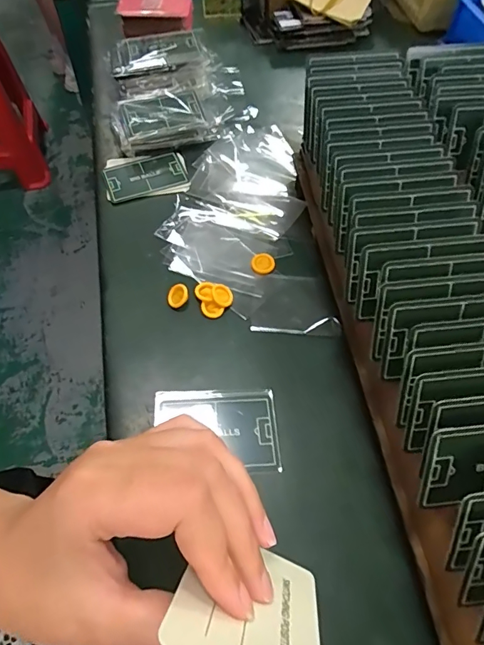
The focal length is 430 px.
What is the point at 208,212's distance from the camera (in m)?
0.410

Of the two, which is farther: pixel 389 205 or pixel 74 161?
pixel 74 161

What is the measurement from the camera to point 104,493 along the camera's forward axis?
0.153 metres

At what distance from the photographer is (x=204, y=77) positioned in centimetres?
48.9

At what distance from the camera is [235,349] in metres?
0.349

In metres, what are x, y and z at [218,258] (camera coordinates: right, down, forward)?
(-0.022, -0.059, 0.387)

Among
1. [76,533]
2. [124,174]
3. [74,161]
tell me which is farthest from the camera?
[74,161]

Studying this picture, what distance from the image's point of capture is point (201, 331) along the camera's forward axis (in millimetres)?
355

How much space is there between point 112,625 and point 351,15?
654mm

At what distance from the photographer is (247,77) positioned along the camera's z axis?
55.8 cm

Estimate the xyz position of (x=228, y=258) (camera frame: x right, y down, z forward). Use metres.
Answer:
(-0.013, -0.058, 0.387)

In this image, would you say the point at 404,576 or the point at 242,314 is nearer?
the point at 404,576

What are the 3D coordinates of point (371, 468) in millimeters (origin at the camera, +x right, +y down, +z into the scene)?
(87, 100, 308)

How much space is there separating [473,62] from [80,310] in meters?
1.095

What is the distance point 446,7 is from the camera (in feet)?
1.804

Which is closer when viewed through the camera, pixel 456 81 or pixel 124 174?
pixel 456 81

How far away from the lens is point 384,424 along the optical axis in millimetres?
302

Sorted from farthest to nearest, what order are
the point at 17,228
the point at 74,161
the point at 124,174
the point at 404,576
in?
the point at 74,161, the point at 17,228, the point at 124,174, the point at 404,576

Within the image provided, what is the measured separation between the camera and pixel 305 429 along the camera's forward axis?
31.9 cm

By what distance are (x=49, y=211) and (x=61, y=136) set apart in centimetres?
38.0

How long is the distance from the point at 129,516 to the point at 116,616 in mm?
44

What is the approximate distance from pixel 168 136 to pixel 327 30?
283mm

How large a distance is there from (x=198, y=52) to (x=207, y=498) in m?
0.483
